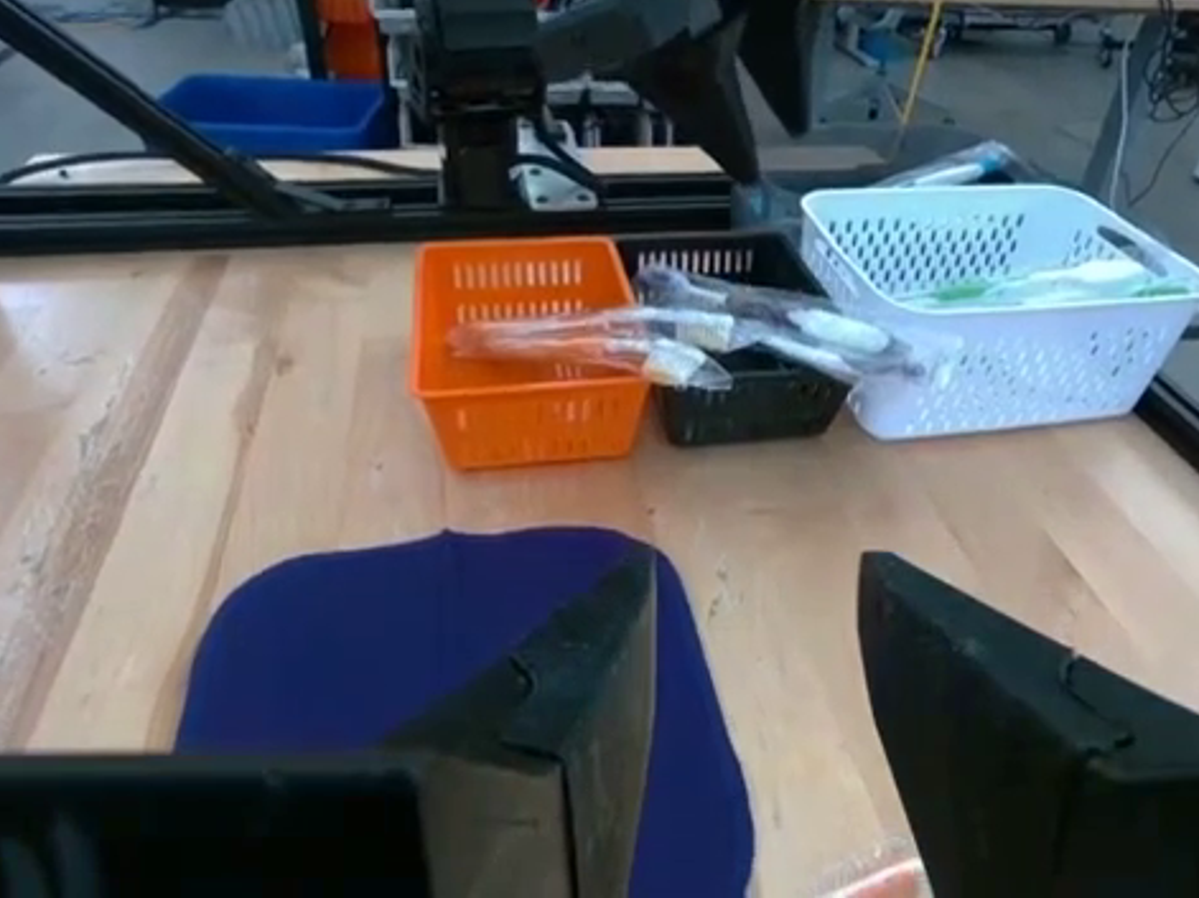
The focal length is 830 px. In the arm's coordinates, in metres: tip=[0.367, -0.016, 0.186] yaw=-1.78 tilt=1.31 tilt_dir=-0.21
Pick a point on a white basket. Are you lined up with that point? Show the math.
White basket: at (1044, 365)
Spot straight below the gripper: below the image
Offset right in the image ≈ 0.185 m
Offset up in the image ≈ 0.294 m
Image right, in the arm's axes = (cos(yaw), sin(yaw)) = (cos(-1.78), sin(-1.78)) = (-0.208, -0.978)
Image up, in the arm's axes = (-sin(yaw), cos(yaw)) = (0.978, -0.208)
Move = offset right × image right + offset up × image up = 0.185 × (-0.208, -0.978) + 0.294 × (0.978, -0.208) = (0.249, -0.242) m
Target = tip + move = (0.367, -0.016) + (0.249, -0.242) = (0.616, -0.258) m
Distance to move = √(0.249² + (-0.242)²) = 0.347 m
Lined up (within 0.02 m)? 0.347 ≥ 0.02, so no
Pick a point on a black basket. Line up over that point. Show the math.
Black basket: at (780, 403)
Spot straight below the gripper: below the image
Offset right in the image ≈ 0.046 m
Offset up in the image ≈ 0.268 m
Image right, in the arm's axes = (cos(yaw), sin(yaw)) = (cos(-1.78), sin(-1.78)) = (-0.208, -0.978)
Image up, in the arm's axes = (-sin(yaw), cos(yaw)) = (0.978, -0.208)
Move = offset right × image right + offset up × image up = 0.046 × (-0.208, -0.978) + 0.268 × (0.978, -0.208) = (0.253, -0.101) m
Target = tip + move = (0.367, -0.016) + (0.253, -0.101) = (0.620, -0.117) m
Distance to move = √(0.253² + (-0.101)²) = 0.272 m
Already lined up (within 0.02 m)? 0.272 ≥ 0.02, so no
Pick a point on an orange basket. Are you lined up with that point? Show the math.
Orange basket: at (520, 413)
Spot straight below the gripper: below the image
Offset right in the image ≈ -0.077 m
Offset up in the image ≈ 0.238 m
Image right, in the arm's axes = (cos(yaw), sin(yaw)) = (cos(-1.78), sin(-1.78)) = (-0.208, -0.978)
Image up, in the arm's axes = (-sin(yaw), cos(yaw)) = (0.978, -0.208)
Move = offset right × image right + offset up × image up = -0.077 × (-0.208, -0.978) + 0.238 × (0.978, -0.208) = (0.249, 0.026) m
Target = tip + move = (0.367, -0.016) + (0.249, 0.026) = (0.616, 0.010) m
Distance to move = √(0.249² + 0.026²) = 0.250 m
Lined up (within 0.02 m)? 0.250 ≥ 0.02, so no
